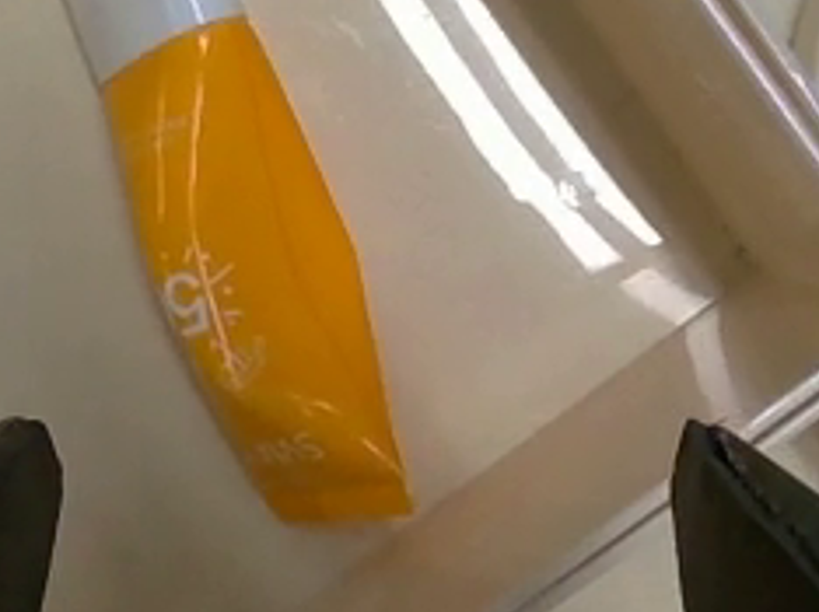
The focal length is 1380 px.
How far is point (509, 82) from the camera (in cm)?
25.6
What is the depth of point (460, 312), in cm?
25.8
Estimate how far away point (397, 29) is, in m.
0.254
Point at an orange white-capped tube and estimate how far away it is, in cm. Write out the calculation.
Pixel: (253, 264)
Endpoints: (145, 252), (321, 175)
Apparent size = √((321 - 145)² + (252 - 175)²) = 192 px
Real size ≈ 3.2 cm
Depth = focal length · real size / apparent size = 1380 · 3.2 / 192 = 23.0 cm
